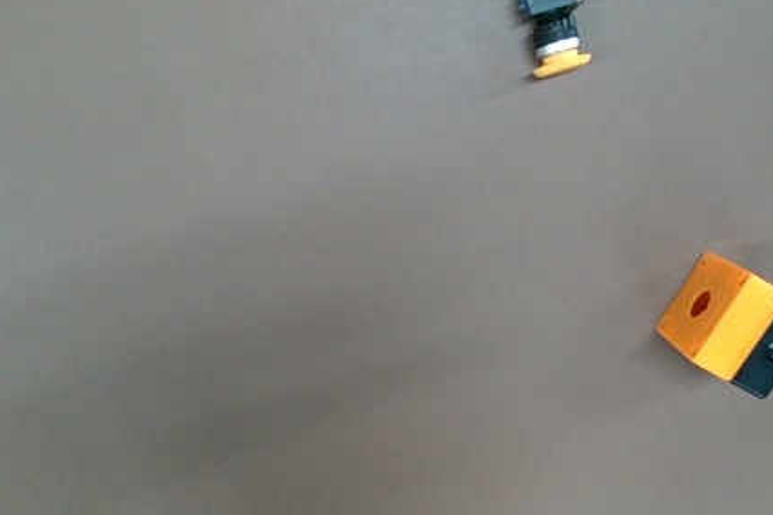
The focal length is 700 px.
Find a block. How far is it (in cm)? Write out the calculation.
Position in the image: (730, 321)
Endpoints: (708, 370), (765, 281)
Apparent size = sqrt((765 - 708)**2 + (370 - 281)**2) = 106 px
True size ~ 7.0 cm
Distance from the camera = focal length * true size / apparent size = 700 * 7.0 / 106 = 46.2 cm
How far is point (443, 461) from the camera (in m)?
0.57
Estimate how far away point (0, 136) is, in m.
0.47
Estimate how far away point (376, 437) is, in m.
0.56
